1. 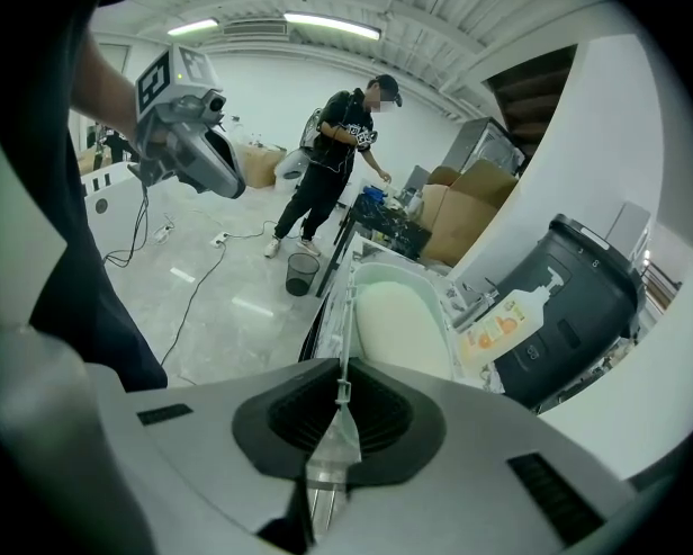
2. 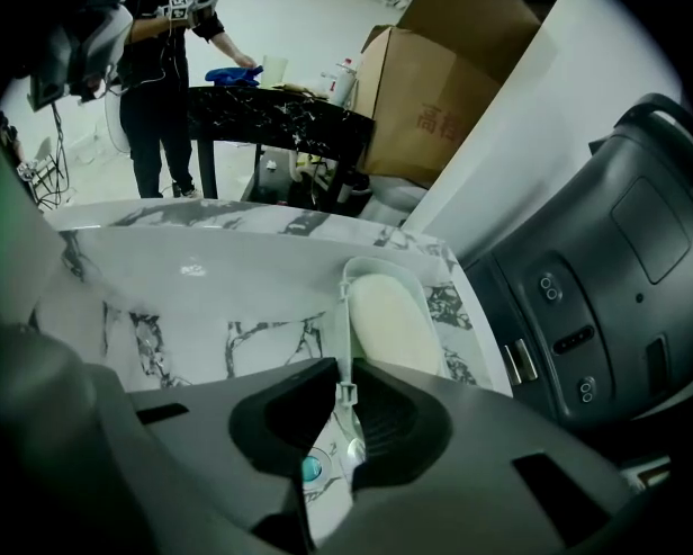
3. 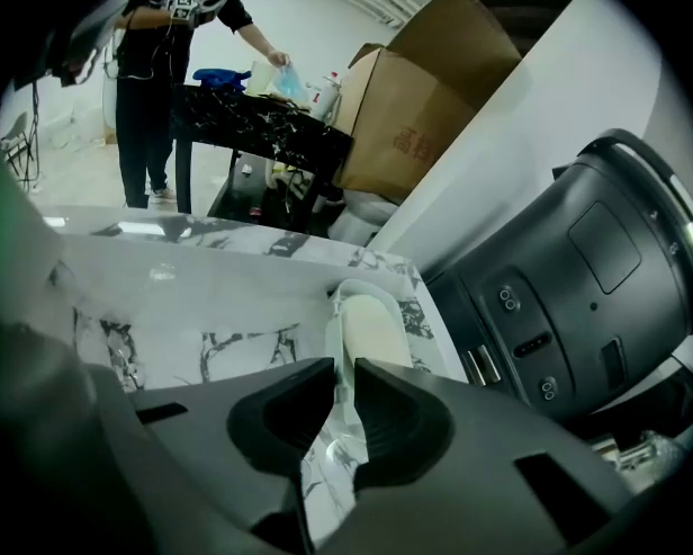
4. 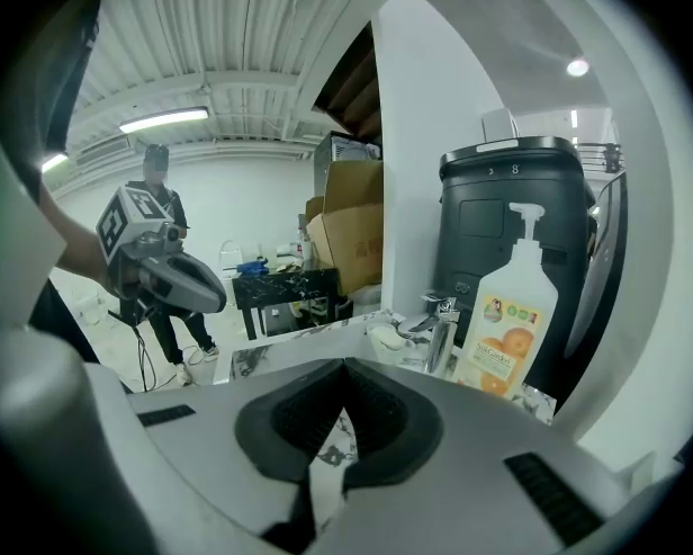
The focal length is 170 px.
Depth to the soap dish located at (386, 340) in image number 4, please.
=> 0.408 metres
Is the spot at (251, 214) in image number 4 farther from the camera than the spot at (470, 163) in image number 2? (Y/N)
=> Y
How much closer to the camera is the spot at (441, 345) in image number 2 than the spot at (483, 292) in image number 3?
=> 0.211 metres
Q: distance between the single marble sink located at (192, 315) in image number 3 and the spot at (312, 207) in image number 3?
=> 0.541 metres
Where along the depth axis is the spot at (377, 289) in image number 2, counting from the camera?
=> 0.127 metres
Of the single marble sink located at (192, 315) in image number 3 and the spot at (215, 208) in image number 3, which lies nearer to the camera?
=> the single marble sink located at (192, 315) in image number 3
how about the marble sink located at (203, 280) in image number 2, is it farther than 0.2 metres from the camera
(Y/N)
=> N
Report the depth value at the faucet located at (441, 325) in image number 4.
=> 0.260 metres
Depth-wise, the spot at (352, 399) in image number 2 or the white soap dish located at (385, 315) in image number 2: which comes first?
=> the spot at (352, 399) in image number 2
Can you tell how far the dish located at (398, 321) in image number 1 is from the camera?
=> 0.115 metres
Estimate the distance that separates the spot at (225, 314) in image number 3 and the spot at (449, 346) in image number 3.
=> 0.232 metres
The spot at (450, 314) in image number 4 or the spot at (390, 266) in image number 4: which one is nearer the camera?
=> the spot at (450, 314) in image number 4
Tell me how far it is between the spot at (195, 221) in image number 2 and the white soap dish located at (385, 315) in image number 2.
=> 0.138 metres
